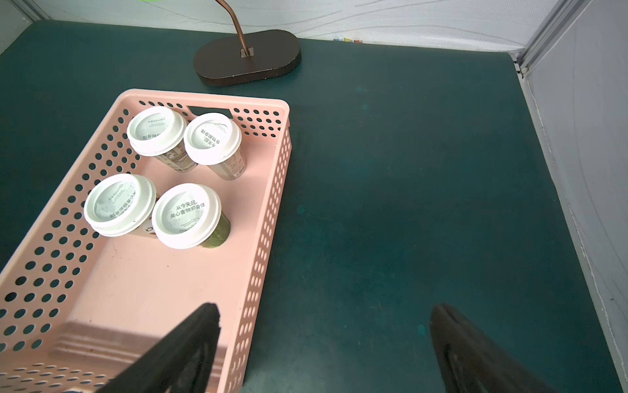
Question: Trimming one side off the image so that the yogurt lid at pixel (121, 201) stays in, which side goes, the left or right?
Answer: right

Question: Would the centre of the photo get closer to the pink basket at pixel (96, 295) if the pink basket at pixel (96, 295) were nudged slightly rightward?
Answer: yes

Question: Seen from the wrist camera, if a straight sideways move brings the gripper against the yogurt lid, which side of the yogurt lid, left or right, gets touched?
Answer: right

